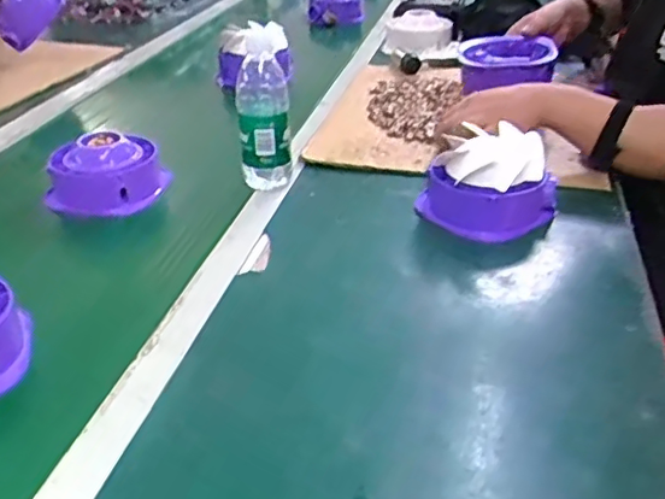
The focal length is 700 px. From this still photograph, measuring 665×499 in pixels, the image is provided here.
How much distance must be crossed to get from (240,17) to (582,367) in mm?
1467

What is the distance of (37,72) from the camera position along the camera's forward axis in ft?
4.22

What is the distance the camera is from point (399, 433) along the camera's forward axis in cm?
50.7

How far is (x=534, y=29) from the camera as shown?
40.37 inches

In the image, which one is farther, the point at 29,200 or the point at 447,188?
the point at 29,200

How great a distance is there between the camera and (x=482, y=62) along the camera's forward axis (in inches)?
38.48

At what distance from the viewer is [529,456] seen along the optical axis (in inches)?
19.09

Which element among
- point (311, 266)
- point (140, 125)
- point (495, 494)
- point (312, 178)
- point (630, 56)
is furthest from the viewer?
point (140, 125)

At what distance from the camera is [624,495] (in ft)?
1.50

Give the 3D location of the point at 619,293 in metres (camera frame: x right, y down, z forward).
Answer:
(0.266, 0.041, 0.648)

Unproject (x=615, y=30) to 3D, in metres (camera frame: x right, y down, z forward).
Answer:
(0.451, -0.349, 1.120)

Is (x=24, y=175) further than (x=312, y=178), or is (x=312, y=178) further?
(x=24, y=175)

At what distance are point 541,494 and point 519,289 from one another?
24.4cm

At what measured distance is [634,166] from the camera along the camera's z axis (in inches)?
32.48

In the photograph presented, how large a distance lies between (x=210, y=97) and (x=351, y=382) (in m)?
1.36

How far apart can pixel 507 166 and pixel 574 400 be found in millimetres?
294

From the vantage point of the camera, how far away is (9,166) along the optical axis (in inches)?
48.32

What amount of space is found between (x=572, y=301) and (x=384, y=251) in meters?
0.19

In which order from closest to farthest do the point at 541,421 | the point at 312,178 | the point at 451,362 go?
the point at 541,421 → the point at 451,362 → the point at 312,178

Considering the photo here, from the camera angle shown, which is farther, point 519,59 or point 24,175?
point 24,175

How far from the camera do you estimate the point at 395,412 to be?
523 mm

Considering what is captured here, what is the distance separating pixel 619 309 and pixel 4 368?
21.08 inches

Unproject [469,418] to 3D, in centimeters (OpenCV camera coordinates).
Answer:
(10.1, 12.5, 52.0)
